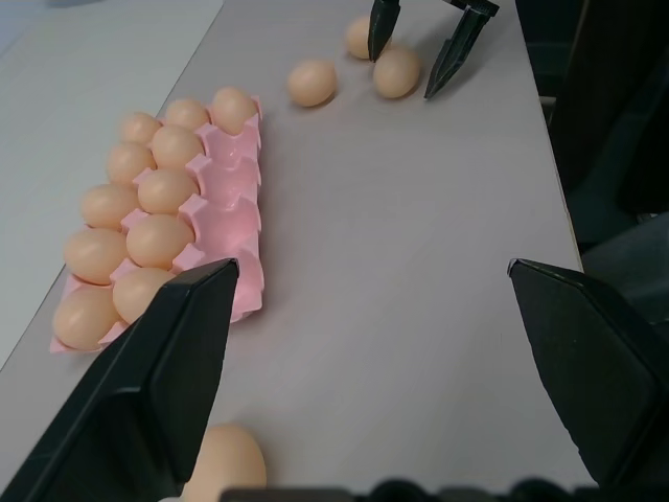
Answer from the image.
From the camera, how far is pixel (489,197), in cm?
28.2 centimeters
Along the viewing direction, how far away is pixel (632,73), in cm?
87.5 centimeters
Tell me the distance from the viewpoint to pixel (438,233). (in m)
0.272 meters
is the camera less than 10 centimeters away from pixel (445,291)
no
